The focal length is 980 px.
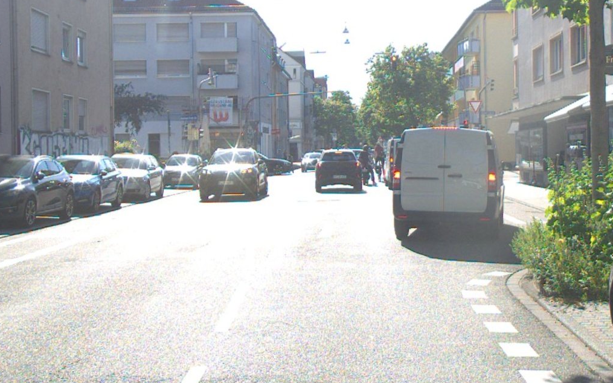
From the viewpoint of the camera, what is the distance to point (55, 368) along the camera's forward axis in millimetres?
7421

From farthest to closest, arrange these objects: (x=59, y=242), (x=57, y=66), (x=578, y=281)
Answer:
(x=57, y=66)
(x=59, y=242)
(x=578, y=281)

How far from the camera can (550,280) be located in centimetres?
1039

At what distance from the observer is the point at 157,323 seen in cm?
902

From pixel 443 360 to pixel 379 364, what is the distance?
0.49 metres

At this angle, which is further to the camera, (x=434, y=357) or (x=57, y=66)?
(x=57, y=66)

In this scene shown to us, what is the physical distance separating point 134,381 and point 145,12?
74957mm

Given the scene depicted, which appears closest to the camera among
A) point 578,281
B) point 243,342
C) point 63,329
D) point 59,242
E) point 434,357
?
point 434,357

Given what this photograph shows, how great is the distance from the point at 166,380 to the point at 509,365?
98.6 inches

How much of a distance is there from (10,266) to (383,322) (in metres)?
7.49

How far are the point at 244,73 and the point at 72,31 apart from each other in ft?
128

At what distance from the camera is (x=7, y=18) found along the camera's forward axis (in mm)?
32666

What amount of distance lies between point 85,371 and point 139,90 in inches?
2904

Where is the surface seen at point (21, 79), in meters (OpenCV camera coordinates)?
(-9.77, -3.70, 34.13)

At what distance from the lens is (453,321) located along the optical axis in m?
9.10

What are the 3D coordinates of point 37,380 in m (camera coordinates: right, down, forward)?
(-1.92, 1.29, 7.19)

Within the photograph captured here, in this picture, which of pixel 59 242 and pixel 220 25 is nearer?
pixel 59 242

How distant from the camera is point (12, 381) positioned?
708 centimetres

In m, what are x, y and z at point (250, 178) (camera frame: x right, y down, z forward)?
(-1.85, -0.41, 32.65)

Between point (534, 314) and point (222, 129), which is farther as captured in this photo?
point (222, 129)

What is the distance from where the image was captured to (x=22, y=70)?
3425cm

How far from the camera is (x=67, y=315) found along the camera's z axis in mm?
9712

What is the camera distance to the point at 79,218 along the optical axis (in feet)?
84.0
